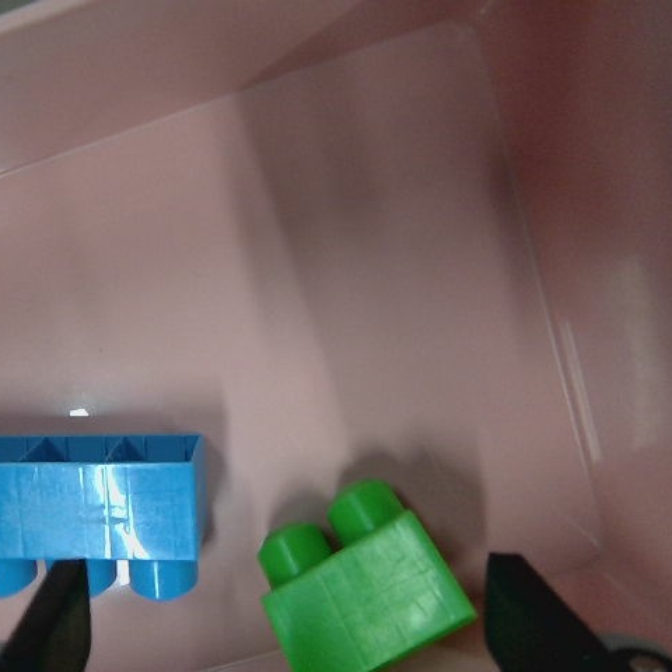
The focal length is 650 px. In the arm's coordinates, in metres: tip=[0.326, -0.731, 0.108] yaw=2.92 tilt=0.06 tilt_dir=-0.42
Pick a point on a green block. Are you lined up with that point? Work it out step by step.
Green block: pixel (352, 609)
Spot straight below the gripper: (282, 462)
Gap right in the picture ≈ 0.025 m
Gap up in the picture ≈ -0.046 m
Picture right, in the arm's axes = (cos(yaw), sin(yaw)) = (cos(2.92), sin(2.92)) = (-0.976, 0.220)
Picture up, in the arm's axes = (-sin(yaw), cos(yaw)) = (-0.220, -0.976)
Move = gap right × picture right + gap up × picture up = 0.025 × (-0.976, 0.220) + (-0.046) × (-0.220, -0.976) = (-0.014, 0.050) m
Goal = tip + move = (0.326, -0.731) + (-0.014, 0.050) = (0.312, -0.681) m
Length of the move = √((-0.014)² + 0.050²) = 0.052 m
Lined up (within 0.02 m)? 0.052 ≥ 0.02, so no
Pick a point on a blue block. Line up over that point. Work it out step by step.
Blue block: pixel (23, 500)
Spot straight below the gripper: (282, 462)
Gap right in the picture ≈ -0.092 m
Gap up in the picture ≈ -0.004 m
Picture right, in the arm's axes = (cos(yaw), sin(yaw)) = (cos(2.92), sin(2.92)) = (-0.976, 0.220)
Picture up, in the arm's axes = (-sin(yaw), cos(yaw)) = (-0.220, -0.976)
Move = gap right × picture right + gap up × picture up = -0.092 × (-0.976, 0.220) + (-0.004) × (-0.220, -0.976) = (0.091, -0.016) m
Goal = tip + move = (0.326, -0.731) + (0.091, -0.016) = (0.417, -0.747) m
Length of the move = √(0.091² + (-0.016)²) = 0.092 m
Lined up before moving (within 0.02 m)? 0.092 ≥ 0.02, so no
